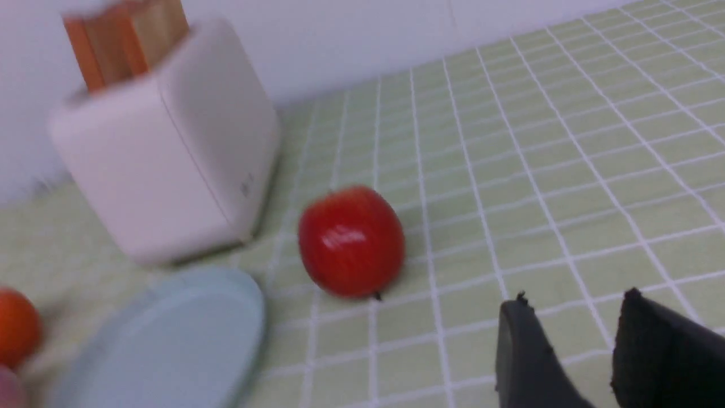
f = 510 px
**Which is the more distant of the surface at <3, 155> and the surface at <661, 96>?**
the surface at <3, 155>

**In this picture, how far from the camera is the bread machine at <169, 164>? Use cm.**
44.1 cm

**The surface at <425, 20> vs the surface at <278, 287>, which is nearer the lens?**
the surface at <278, 287>

**Where along the depth axis is the surface at <185, 46>, counting from the camera? Use cm.**
46.8 cm

